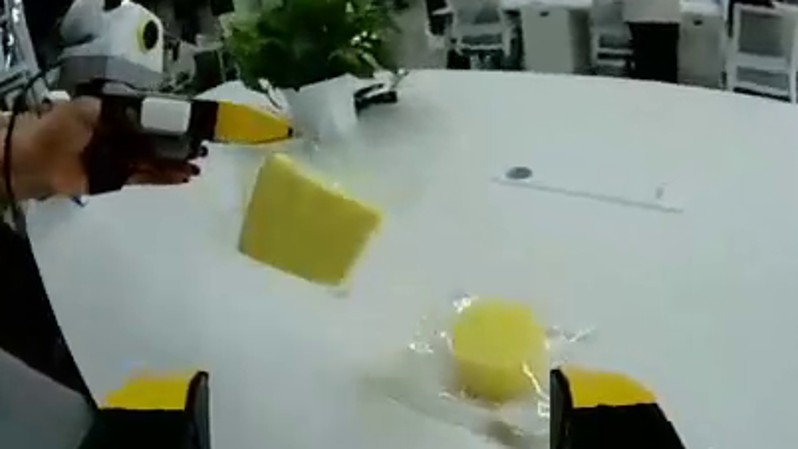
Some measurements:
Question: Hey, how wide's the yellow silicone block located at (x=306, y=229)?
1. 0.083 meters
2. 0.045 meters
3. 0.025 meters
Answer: 1. 0.083 meters

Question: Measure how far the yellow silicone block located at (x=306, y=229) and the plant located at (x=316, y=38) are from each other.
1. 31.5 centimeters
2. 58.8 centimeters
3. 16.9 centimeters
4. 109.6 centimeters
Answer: 2. 58.8 centimeters

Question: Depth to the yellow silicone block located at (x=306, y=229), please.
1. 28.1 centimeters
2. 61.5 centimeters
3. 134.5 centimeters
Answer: 1. 28.1 centimeters

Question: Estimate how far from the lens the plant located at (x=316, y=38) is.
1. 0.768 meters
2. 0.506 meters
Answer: 1. 0.768 meters

